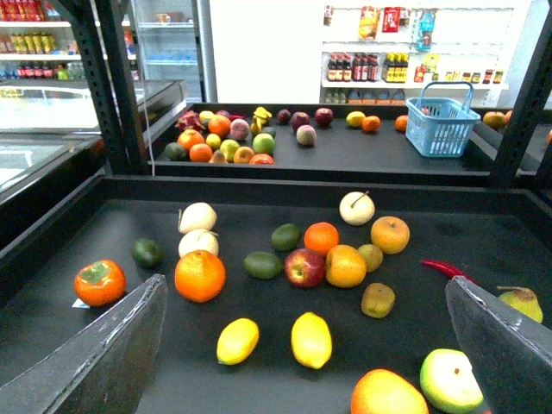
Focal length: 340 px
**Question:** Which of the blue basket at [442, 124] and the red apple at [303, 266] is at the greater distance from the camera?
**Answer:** I think the blue basket.

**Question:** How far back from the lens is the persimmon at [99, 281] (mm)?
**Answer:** Somewhere near 626mm.

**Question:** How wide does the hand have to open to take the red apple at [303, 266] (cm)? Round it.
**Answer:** I'd say 8cm.

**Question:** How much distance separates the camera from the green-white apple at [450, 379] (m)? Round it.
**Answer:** Somewhere near 0.47m.

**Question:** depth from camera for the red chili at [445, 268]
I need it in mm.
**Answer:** Estimated at 726mm.

